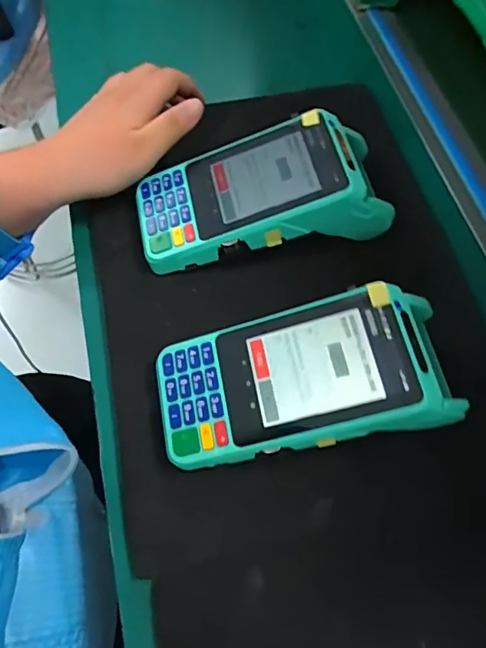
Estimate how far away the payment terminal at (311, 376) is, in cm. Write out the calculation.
Opposite edges: (166, 453), (467, 400)
Real size ≈ 17.3 cm
Size in pixels = sqrt((467 - 166)^2 + (453 - 400)^2) = 306 px
Focal length ≈ 490 px
Depth = focal length * real size / size in pixels = 490 * 17.3 / 306 = 27.7 cm
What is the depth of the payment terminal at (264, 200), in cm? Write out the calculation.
Opposite edges: (142, 247), (391, 205)
Real size ≈ 17.4 cm
Size in pixels = sqrt((391 - 142)^2 + (247 - 205)^2) = 253 px
Depth = focal length * real size / size in pixels = 490 * 17.4 / 253 = 33.7 cm
